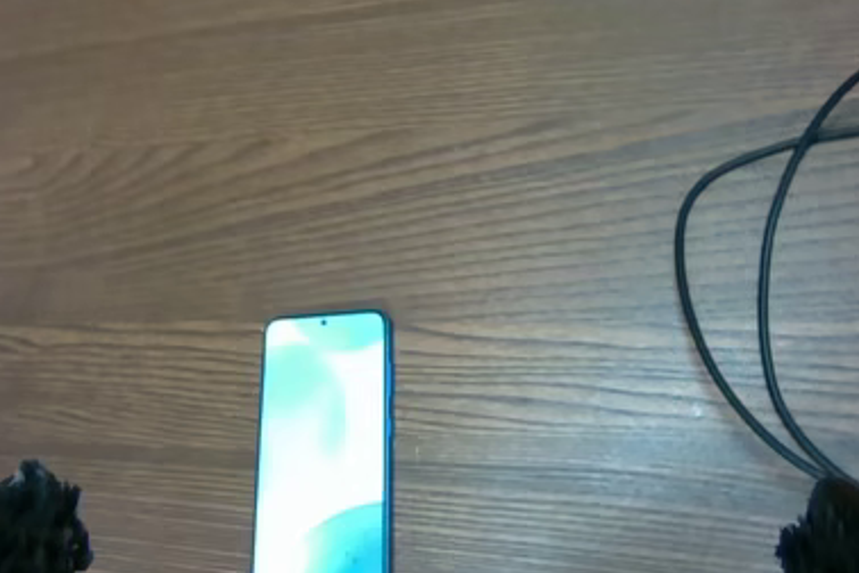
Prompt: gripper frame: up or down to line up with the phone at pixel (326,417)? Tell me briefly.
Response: The gripper should go down.

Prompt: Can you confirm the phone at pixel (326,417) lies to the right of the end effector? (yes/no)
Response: no

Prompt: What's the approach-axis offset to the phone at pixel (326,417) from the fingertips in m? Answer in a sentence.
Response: To be level with the phone at pixel (326,417), the gripper must still advance 0.250 m.

